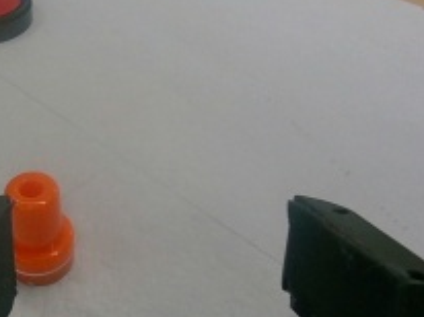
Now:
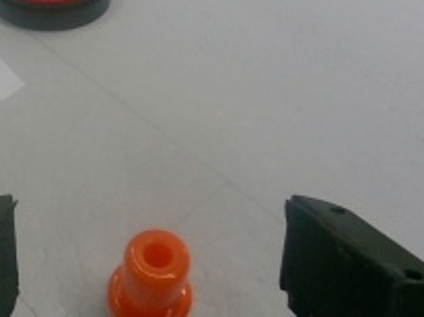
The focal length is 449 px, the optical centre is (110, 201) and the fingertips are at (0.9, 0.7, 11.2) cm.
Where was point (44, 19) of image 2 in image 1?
out of view
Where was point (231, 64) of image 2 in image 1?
[134, 68]
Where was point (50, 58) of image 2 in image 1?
out of view
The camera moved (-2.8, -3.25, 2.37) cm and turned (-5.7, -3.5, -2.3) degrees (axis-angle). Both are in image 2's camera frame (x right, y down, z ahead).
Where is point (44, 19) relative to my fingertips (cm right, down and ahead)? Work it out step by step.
Same point in image 1: out of view, so can't triangulate
Estimated depth ≈ 23.1 cm
Right of the camera = (x − centre x) × depth / focal length = (44 − 110) × 23.1 / 449 = -3.4 cm
Down from the camera = (y − centre y) × depth / focal length = (19 − 201) × 23.1 / 449 = -9.4 cm
Offset = (right, down, depth) − fingertips = (-3.4, -9.4, 23.1) − (0.9, 0.7, 11.2) = (-4.3, -10.1, 11.9) cm
Between the fingers? no
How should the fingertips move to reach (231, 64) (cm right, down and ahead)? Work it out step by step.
Same point in image 1: (134, 68)
Lens distortion: small
Corrected for the turn = (134, 68) rotated by (5.7, 3.5, 2.3) degrees = (169, 19)
Parallax in x = 169 − 231 = -62 px
Pixels from centre = 169 − 110 = 59 px
Depth = (focal length × move right − pixels from centre × move ahead) / parallax = (449 × (-2.8) − 59 × 2.37) / (-62) = (-1257.2 − 139.83) / (-62) = -1397.03 / (-62) = 22.5 cm
Right of the camera = (x − centre x) × depth / focal length = (231 − 110) × 22.5 / 449 = 6.1 cm
Down from the camera = (y − centre y) × depth / focal length = (64 − 201) × 22.5 / 449 = -6.9 cm
Offset = (right, down, depth) − fingertips = (6.1, -6.9, 22.5) − (0.9, 0.7, 11.2) = (5.2, -7.6, 11.3) cm
Between the fingers? no
